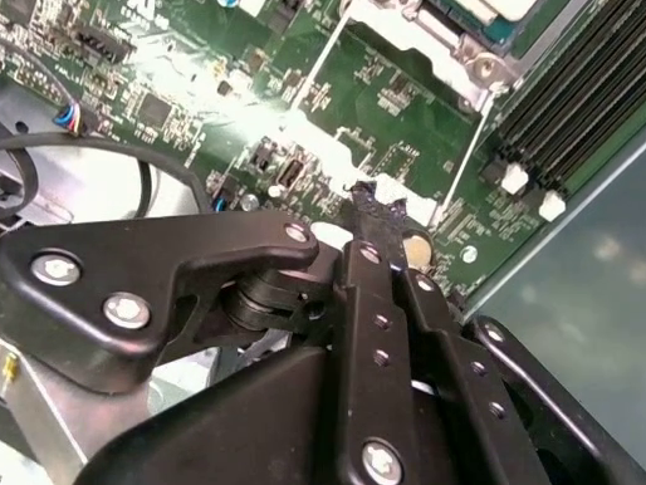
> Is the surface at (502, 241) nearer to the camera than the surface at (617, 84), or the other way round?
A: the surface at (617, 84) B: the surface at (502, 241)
A
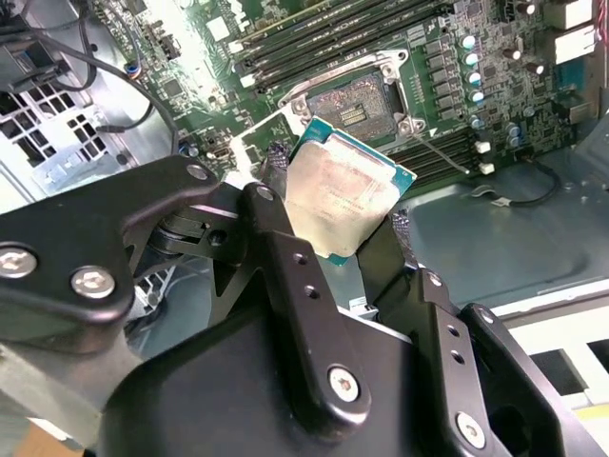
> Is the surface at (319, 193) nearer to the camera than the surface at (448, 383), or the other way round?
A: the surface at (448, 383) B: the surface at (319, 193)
A
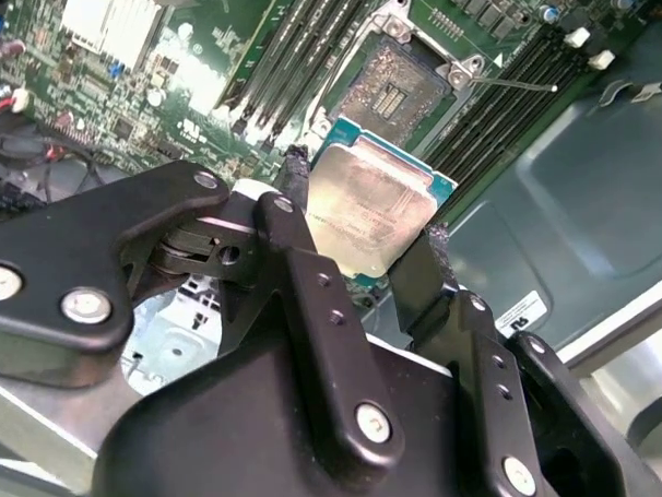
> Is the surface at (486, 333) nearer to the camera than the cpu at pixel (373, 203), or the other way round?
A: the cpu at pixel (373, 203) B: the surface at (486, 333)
B
